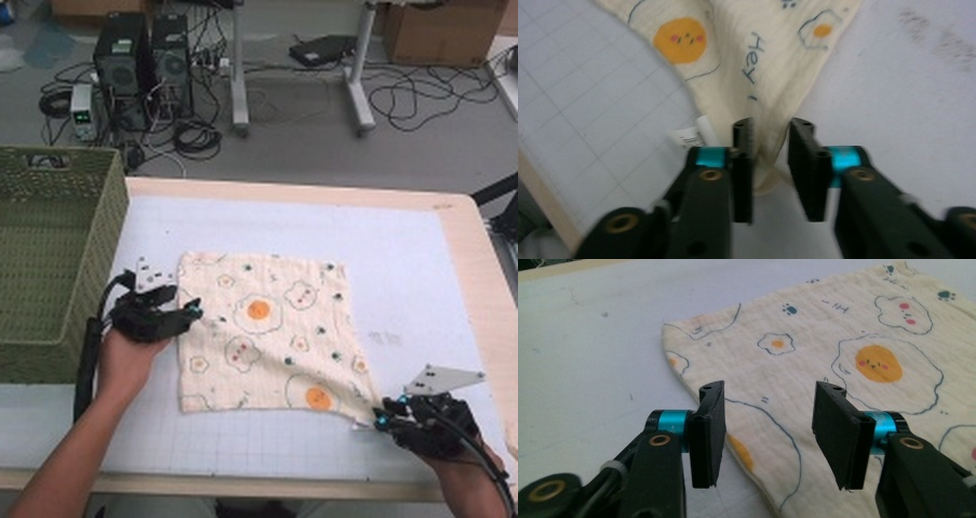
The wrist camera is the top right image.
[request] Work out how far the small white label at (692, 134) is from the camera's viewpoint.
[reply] 0.123 m
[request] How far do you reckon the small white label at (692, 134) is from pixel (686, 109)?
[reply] 0.015 m
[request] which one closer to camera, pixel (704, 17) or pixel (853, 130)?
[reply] pixel (853, 130)
